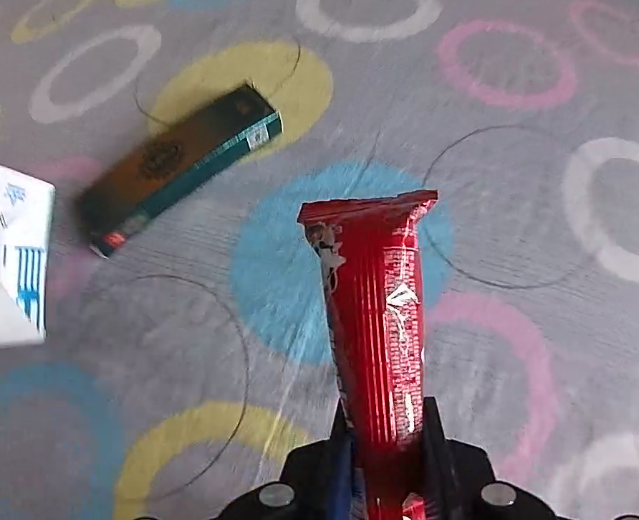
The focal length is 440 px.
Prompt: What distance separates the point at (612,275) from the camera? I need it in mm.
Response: About 199 millimetres from the camera.

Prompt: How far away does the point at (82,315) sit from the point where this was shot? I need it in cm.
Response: The point at (82,315) sits about 20.5 centimetres away.

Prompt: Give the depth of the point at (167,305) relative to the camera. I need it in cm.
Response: Roughly 20.5 centimetres.

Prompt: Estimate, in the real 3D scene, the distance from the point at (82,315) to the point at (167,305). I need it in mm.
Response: Roughly 51 millimetres in a straight line.

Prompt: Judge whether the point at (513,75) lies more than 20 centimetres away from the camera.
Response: Yep.

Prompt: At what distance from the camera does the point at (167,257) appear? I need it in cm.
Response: Looks like 21.5 centimetres.

